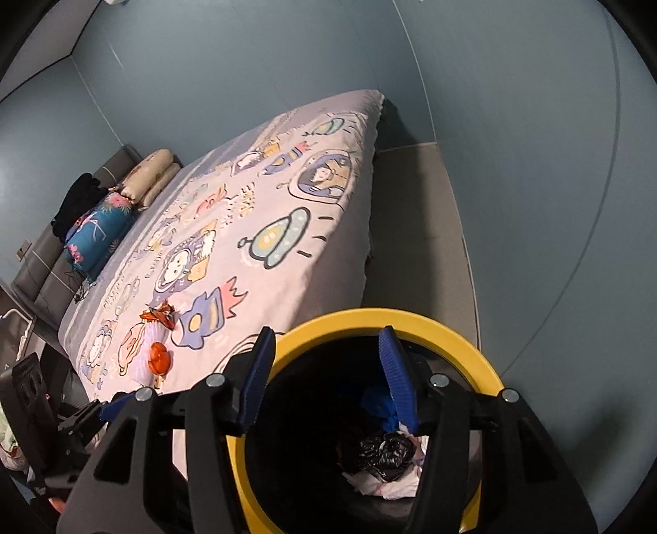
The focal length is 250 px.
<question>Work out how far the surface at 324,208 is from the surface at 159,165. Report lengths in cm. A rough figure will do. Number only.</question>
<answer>194</answer>
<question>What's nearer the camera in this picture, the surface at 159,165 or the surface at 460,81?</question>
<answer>surface at 460,81</answer>
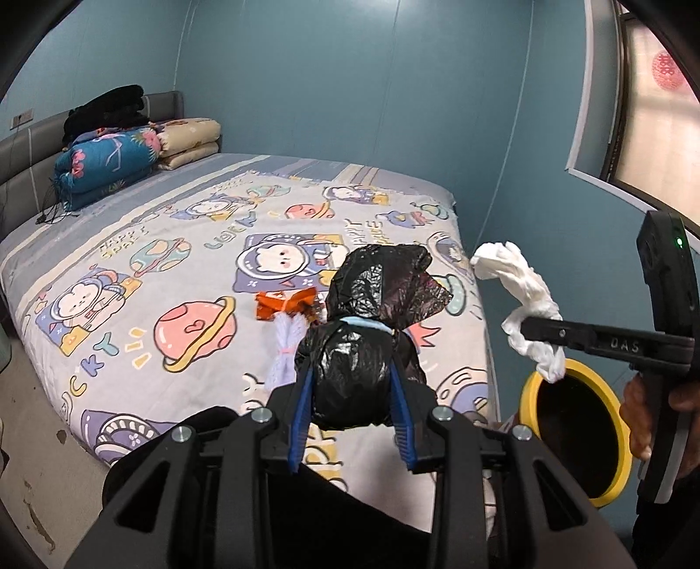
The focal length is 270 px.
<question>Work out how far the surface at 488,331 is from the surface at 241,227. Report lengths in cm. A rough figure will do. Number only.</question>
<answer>118</answer>
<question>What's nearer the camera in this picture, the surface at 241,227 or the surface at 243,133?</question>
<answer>surface at 241,227</answer>
